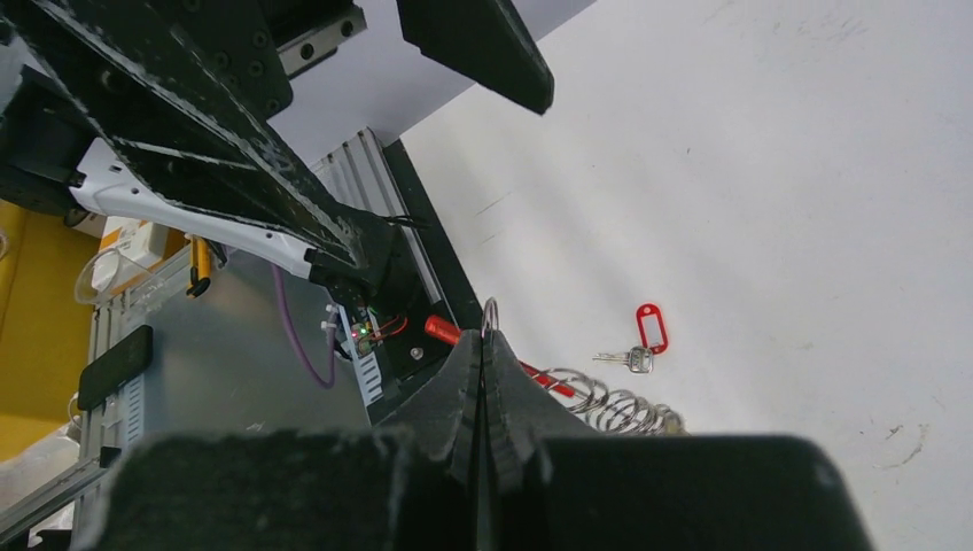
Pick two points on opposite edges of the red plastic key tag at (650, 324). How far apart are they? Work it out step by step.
Actual size ≈ 4.7 cm
Endpoints: (645, 304), (658, 353)
Size in pixels = √((658 − 645)² + (353 − 304)²) = 51 px
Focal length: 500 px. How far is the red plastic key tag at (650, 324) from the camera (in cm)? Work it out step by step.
Distance = focal length × actual size / size in pixels = 500 × 4.7 / 51 = 46.1 cm
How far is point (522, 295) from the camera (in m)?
0.52
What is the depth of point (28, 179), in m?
0.39
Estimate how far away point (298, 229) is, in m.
0.14
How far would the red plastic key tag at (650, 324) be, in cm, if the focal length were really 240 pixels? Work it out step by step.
Distance = focal length × actual size / size in pixels = 240 × 4.7 / 51 = 22.1 cm
